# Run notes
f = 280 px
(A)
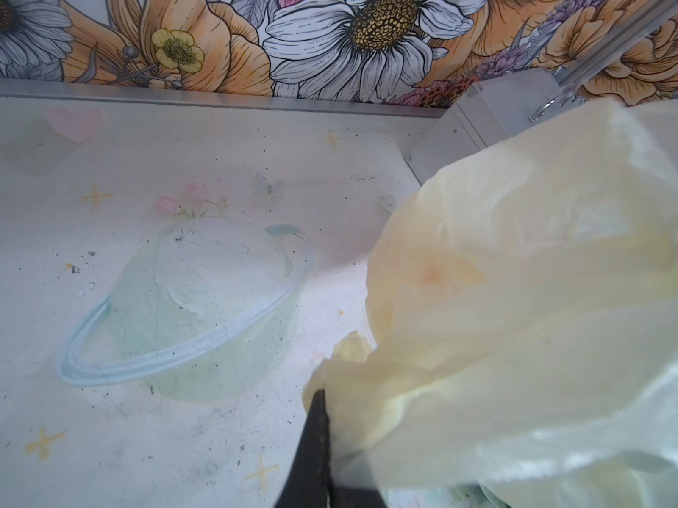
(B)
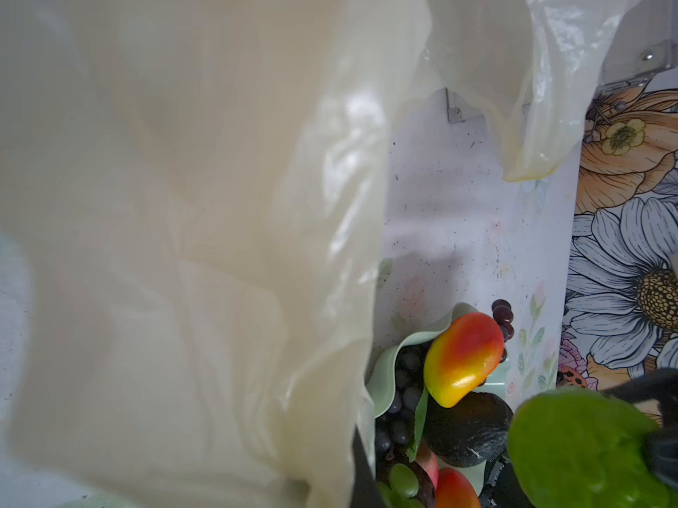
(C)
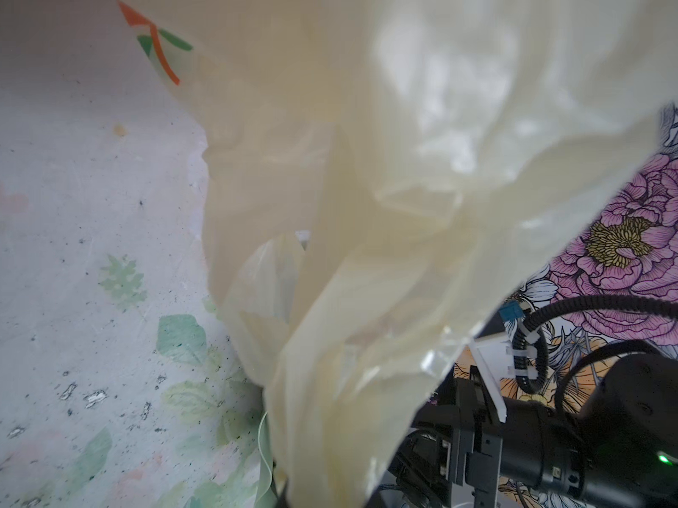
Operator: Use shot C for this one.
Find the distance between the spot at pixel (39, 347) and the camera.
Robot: 15.2 centimeters
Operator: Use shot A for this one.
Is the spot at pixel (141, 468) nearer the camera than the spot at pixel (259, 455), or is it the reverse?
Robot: The spot at pixel (141, 468)
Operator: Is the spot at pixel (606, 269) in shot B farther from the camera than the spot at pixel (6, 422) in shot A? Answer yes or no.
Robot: Yes
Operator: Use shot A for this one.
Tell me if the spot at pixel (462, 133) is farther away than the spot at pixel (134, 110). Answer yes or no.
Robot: Yes
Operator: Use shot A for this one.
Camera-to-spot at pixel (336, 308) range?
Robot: 38.0 centimeters
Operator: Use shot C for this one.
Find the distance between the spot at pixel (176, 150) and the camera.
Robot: 18.4 centimeters
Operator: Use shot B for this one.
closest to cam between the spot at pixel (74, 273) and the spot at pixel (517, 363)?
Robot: The spot at pixel (74, 273)
